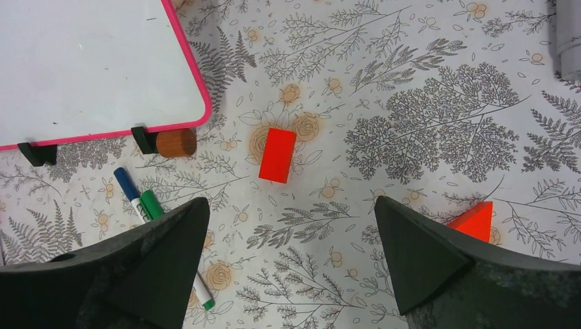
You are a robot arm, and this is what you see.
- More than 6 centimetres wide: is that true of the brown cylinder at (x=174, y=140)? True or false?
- False.
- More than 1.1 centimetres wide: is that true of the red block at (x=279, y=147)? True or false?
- True.
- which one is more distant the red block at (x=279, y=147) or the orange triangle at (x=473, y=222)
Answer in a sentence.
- Of the red block at (x=279, y=147) and the orange triangle at (x=473, y=222), the more remote from the camera is the red block.
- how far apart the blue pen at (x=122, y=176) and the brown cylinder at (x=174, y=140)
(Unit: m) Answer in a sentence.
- The brown cylinder at (x=174, y=140) lies at a distance from the blue pen at (x=122, y=176) of about 0.09 metres.
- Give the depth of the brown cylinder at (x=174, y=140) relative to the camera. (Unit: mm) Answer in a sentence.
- Relative to the camera, the brown cylinder at (x=174, y=140) sits at a depth of 295 millimetres.
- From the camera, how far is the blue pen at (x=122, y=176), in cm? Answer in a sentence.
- The camera is separated from the blue pen at (x=122, y=176) by 33 centimetres.
